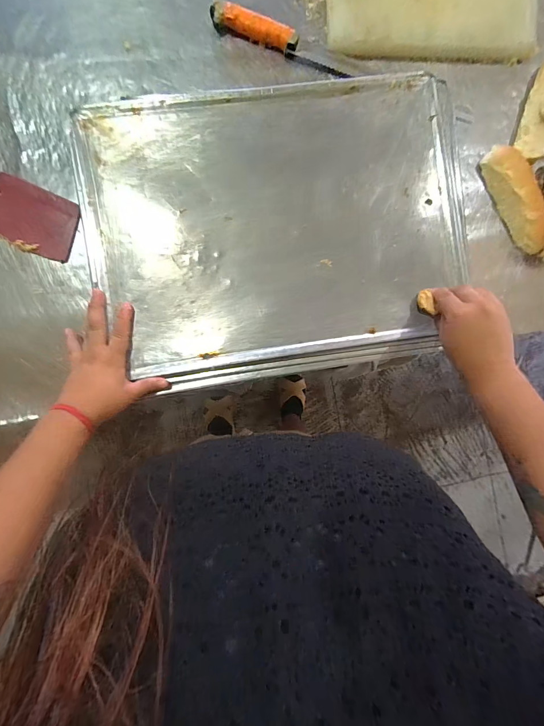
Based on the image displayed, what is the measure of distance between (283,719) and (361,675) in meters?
0.033

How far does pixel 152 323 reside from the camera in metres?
0.399

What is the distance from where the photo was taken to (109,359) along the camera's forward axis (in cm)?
37.1

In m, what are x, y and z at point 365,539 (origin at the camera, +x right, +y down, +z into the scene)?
(0.048, 0.091, 0.170)

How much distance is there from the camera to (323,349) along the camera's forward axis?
41.1cm

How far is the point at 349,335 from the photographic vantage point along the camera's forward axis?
0.411 meters

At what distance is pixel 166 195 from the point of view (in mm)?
393

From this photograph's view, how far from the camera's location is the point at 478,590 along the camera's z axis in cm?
16.1

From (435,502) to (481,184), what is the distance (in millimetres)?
480

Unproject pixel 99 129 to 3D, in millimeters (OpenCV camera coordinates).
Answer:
(-209, -282, 381)

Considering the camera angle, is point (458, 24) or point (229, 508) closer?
point (229, 508)

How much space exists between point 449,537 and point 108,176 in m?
0.483

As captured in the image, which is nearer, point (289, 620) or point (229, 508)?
point (289, 620)

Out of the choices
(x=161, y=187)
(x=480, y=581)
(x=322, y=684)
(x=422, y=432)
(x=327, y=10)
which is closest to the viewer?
(x=322, y=684)

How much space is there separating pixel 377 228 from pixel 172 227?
26.0cm

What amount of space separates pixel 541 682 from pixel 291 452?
0.148 m

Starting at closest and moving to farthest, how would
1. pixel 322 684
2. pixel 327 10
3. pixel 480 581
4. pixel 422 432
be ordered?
pixel 322 684, pixel 480 581, pixel 327 10, pixel 422 432

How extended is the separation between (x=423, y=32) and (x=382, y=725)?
2.273ft

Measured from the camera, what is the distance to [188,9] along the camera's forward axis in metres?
0.422

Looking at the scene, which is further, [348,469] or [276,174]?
[276,174]

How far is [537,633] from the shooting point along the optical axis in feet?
0.495

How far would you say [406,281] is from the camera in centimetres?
41.5

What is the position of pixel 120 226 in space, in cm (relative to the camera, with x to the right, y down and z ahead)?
(-18.5, -16.6, 38.6)
